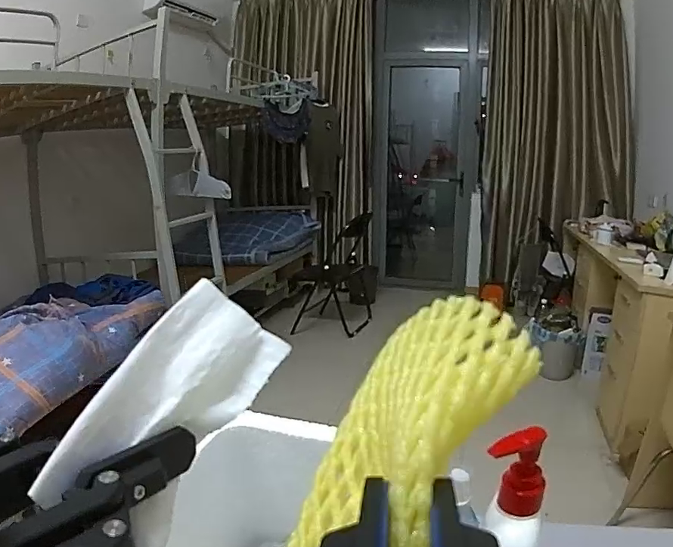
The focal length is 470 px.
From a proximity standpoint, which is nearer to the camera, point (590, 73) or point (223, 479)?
point (223, 479)

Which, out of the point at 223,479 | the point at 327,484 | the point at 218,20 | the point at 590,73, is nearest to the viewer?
the point at 327,484

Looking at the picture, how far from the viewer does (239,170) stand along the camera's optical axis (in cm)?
406.3

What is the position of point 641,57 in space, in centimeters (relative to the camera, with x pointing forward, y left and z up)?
(275.5, -220.5, 184.0)

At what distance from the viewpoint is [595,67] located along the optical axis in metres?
2.995

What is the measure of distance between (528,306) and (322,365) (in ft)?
5.315

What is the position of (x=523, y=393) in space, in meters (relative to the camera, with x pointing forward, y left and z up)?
(2.136, -0.936, -0.582)

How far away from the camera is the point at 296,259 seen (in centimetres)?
365.3

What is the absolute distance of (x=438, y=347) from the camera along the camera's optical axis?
0.425ft

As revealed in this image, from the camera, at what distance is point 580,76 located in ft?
9.997

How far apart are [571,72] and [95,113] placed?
322.0 centimetres

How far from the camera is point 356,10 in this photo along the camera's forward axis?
11.358 feet

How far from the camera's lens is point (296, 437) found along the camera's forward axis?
0.986 feet

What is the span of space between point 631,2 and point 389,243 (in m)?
3.035

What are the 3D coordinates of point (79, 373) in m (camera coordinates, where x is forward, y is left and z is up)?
(1.262, 0.807, -0.261)

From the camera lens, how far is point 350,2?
3458 mm

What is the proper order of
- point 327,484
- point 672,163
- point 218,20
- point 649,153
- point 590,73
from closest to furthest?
point 327,484 < point 672,163 < point 649,153 < point 590,73 < point 218,20

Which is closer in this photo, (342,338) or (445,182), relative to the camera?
(342,338)

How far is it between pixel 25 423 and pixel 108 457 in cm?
123.1

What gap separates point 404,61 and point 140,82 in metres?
2.561

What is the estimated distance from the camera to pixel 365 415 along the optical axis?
14.0cm

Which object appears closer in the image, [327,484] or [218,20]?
[327,484]

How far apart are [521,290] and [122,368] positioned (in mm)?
3364
